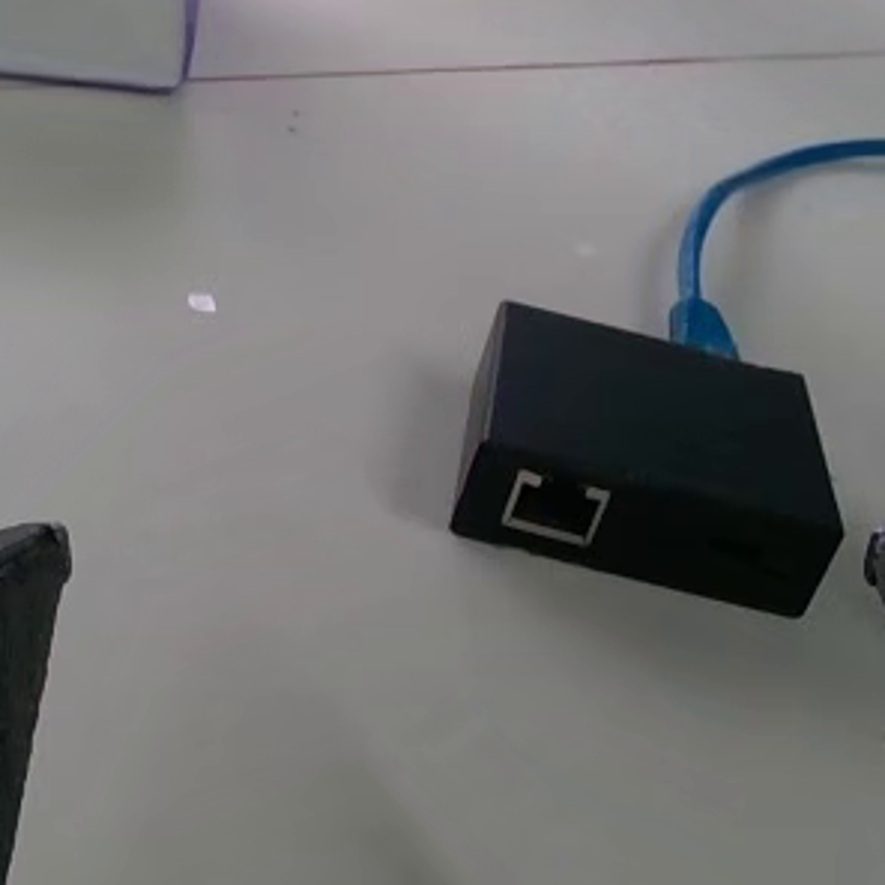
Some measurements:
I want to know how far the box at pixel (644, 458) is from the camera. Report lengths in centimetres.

Estimated at 18 cm.

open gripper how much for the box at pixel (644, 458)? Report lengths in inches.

2 in, roughly.

